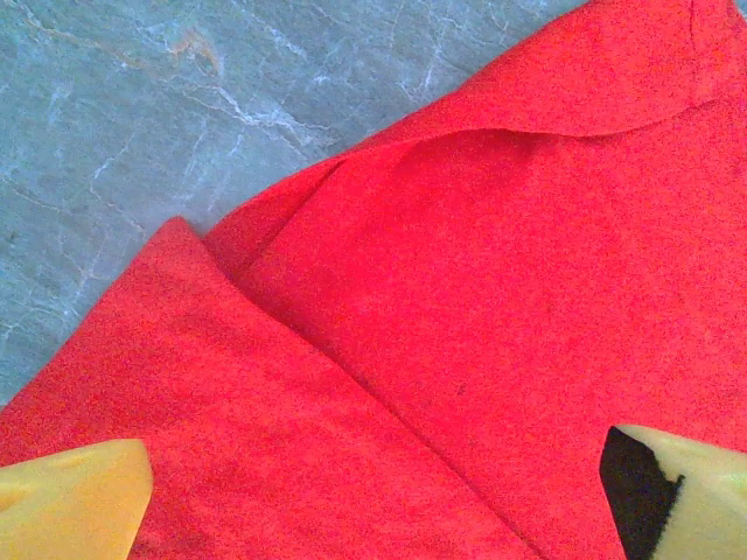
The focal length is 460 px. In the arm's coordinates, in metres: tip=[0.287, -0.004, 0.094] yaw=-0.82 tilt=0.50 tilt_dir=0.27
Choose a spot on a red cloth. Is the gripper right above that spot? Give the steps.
Red cloth: pixel (390, 362)
Spot straight below the gripper: (325, 374)
Error right in the picture ~ 0.026 m
Error up in the picture ~ 0.003 m
Picture right, in the arm's axes = (cos(yaw), sin(yaw)) = (cos(-0.82), sin(-0.82)) = (0.682, -0.731)
Picture up, in the arm's axes = (-sin(yaw), cos(yaw)) = (0.731, 0.682)
Move = error right * picture right + error up * picture up = 0.026 * (0.682, -0.731) + 0.003 * (0.731, 0.682) = (0.020, -0.017) m
Target = tip + move = (0.287, -0.004) + (0.020, -0.017) = (0.307, -0.021) m
Length of the move = sqrt(0.020**2 + (-0.017)**2) = 0.026 m
Lined up (within 0.02 m)? 0.026 >= 0.02, so no
